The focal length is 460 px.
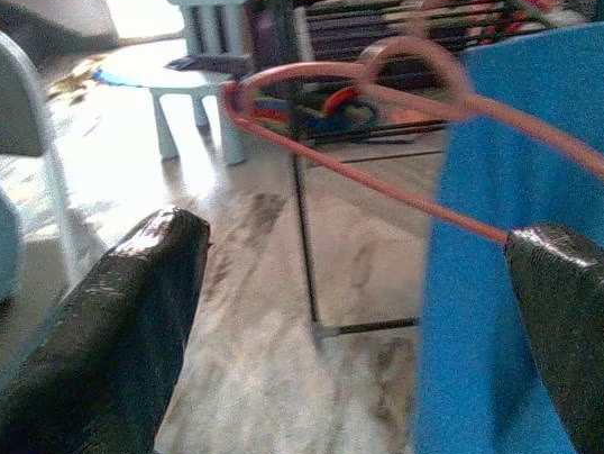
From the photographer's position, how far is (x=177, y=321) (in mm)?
82

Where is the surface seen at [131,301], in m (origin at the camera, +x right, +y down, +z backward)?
(-0.024, 0.011, -0.065)

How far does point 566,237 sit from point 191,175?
138.8 cm

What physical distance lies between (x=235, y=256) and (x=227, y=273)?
0.055 meters

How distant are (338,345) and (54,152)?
621mm

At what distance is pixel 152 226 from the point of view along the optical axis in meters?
0.084

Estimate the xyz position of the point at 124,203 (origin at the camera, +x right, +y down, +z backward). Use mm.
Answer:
(-515, -67, -1330)

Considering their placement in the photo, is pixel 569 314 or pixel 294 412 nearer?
pixel 569 314

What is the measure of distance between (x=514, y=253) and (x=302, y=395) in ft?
2.720

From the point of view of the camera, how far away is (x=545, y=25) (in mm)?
845

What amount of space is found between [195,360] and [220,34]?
38.83 inches

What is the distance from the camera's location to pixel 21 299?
1.958 feet

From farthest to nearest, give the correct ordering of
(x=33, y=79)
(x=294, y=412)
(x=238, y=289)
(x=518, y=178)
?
1. (x=238, y=289)
2. (x=294, y=412)
3. (x=33, y=79)
4. (x=518, y=178)

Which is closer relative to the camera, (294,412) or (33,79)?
(33,79)

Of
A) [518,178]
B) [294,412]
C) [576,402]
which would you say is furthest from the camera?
[294,412]

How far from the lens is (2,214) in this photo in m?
0.562

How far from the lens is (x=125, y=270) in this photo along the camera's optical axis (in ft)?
0.228

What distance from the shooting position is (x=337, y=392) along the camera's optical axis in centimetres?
86.0

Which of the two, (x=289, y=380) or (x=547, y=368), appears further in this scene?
(x=289, y=380)

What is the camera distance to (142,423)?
7.0 centimetres

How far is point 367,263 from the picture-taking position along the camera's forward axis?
3.545 ft

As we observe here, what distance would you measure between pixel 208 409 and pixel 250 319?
0.204m

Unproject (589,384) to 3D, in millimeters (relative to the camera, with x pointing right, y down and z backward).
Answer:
(46, 25, -72)
